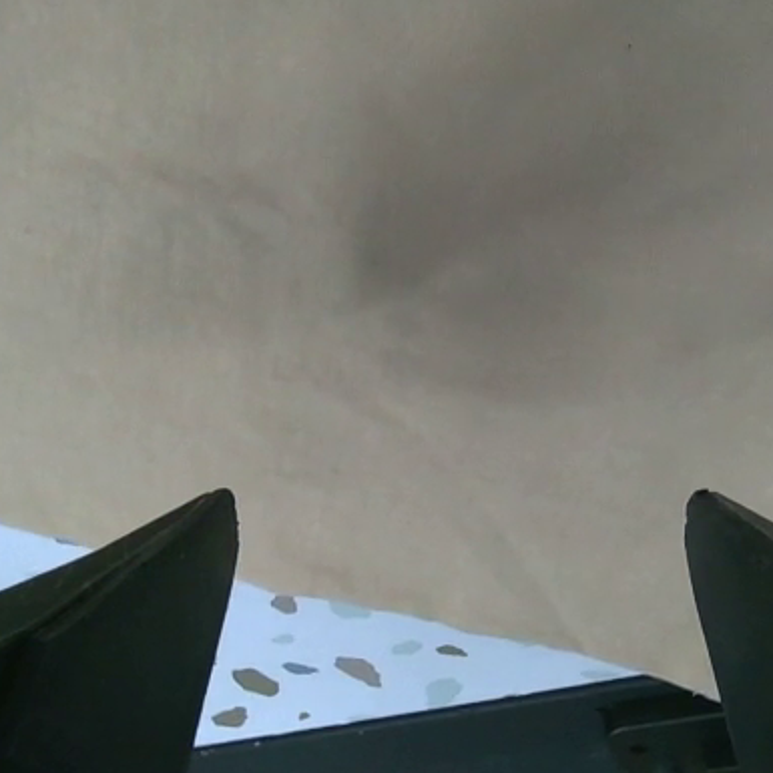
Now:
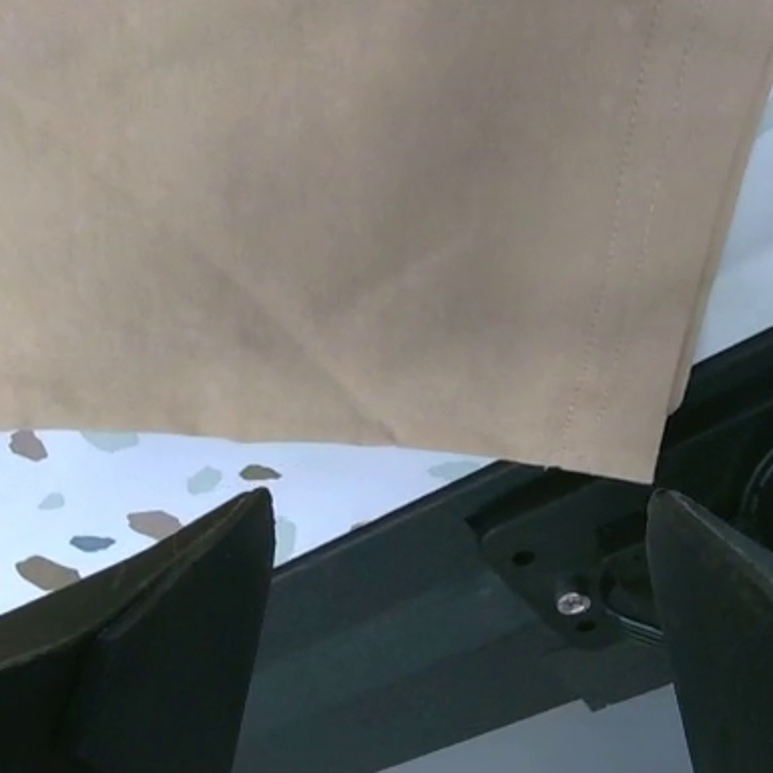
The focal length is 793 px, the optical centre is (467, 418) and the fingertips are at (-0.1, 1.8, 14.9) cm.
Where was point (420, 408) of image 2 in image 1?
[608, 633]
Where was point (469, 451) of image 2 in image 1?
[630, 667]
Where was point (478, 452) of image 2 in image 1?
[636, 668]
